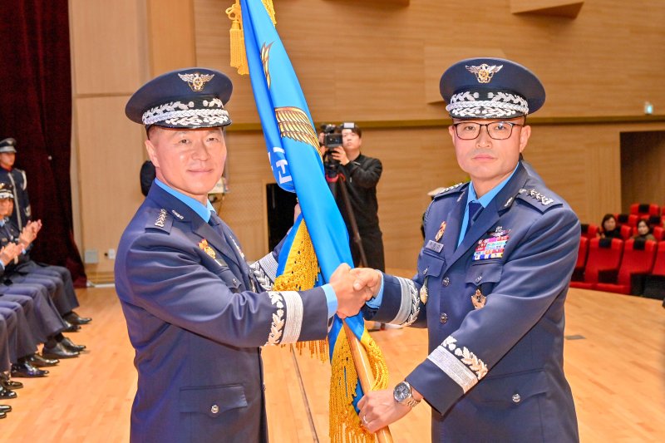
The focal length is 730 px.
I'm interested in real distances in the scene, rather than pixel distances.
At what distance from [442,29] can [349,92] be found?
171 centimetres

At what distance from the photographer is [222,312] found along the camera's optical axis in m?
1.80

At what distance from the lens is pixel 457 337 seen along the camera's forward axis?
1.93m

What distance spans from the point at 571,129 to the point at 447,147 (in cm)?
229

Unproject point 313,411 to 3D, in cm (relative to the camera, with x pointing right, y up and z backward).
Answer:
(-11, -110, -426)

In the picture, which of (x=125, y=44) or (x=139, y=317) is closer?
(x=139, y=317)

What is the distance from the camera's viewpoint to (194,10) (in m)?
8.88

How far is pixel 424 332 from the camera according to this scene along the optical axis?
603 centimetres

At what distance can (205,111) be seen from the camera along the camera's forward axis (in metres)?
1.96

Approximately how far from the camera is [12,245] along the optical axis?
18.1 feet

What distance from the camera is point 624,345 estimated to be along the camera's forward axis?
219 inches

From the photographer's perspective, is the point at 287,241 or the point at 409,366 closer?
the point at 287,241

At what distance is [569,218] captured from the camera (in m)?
1.96

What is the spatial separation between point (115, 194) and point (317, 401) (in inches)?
214

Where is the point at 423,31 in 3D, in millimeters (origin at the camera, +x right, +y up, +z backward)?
(1254, 2623, -10125)

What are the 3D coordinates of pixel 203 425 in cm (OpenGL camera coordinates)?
(-32, -51, -184)

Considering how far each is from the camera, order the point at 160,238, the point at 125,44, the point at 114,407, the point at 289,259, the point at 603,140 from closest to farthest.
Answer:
the point at 160,238
the point at 289,259
the point at 114,407
the point at 125,44
the point at 603,140

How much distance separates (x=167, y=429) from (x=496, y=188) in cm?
111

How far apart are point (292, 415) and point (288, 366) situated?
3.44ft

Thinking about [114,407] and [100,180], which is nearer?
[114,407]

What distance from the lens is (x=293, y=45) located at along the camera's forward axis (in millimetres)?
9391

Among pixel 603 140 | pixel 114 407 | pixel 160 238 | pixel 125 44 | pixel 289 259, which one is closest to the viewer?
pixel 160 238

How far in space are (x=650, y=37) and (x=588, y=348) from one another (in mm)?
8202
